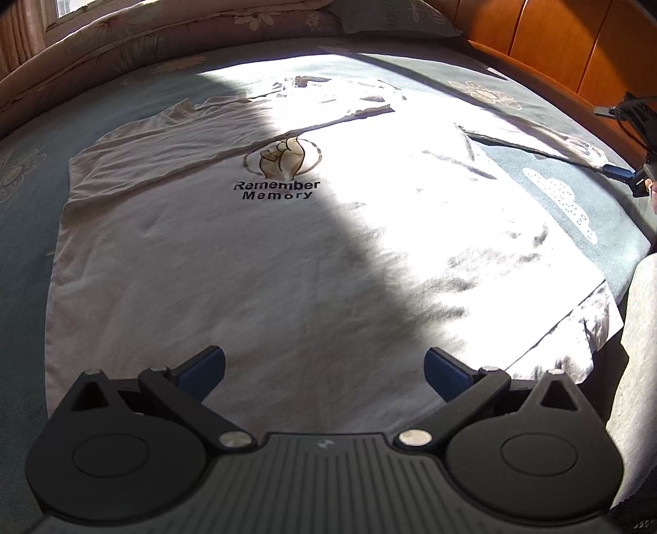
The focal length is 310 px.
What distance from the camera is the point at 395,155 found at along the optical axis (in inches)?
11.58

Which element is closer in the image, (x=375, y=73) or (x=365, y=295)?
(x=365, y=295)

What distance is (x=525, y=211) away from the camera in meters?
0.26

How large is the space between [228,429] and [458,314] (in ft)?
0.56

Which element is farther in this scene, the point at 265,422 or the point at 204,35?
the point at 204,35

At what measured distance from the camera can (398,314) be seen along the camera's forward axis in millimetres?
189

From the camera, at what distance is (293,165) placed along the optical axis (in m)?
0.28

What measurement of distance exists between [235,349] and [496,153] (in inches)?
14.77

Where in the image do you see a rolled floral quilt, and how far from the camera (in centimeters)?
(164, 37), 56.0 centimeters

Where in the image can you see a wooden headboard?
[575, 44]

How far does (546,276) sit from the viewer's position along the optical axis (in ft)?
0.70

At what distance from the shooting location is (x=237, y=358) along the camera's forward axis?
167 mm

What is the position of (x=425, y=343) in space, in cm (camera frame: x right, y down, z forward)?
(6.1, 4.0, 17.8)

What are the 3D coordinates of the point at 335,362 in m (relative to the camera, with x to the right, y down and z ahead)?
(0.005, 0.048, 0.170)

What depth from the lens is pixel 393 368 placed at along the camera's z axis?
0.553 feet

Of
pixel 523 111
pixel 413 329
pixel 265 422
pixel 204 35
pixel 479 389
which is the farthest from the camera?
pixel 204 35

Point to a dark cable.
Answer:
(534,149)

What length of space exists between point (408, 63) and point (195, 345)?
714 mm

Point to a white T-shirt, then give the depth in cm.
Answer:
[287,263], 20.8 cm

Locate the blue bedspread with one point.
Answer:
[24, 214]

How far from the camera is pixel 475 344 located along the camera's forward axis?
17.8 centimetres

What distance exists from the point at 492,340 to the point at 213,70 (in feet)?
2.17
